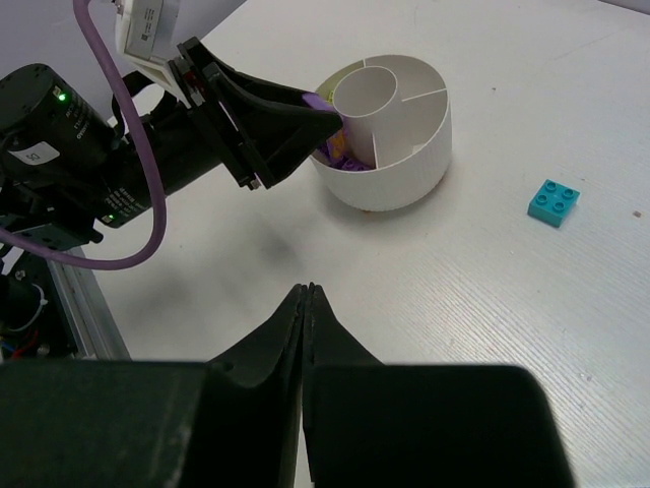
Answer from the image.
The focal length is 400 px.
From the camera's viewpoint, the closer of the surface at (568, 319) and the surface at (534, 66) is the surface at (568, 319).
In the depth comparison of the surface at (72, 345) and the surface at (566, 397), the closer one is the surface at (566, 397).
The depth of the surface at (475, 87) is 47.3 cm.
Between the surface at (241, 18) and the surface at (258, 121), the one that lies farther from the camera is the surface at (241, 18).
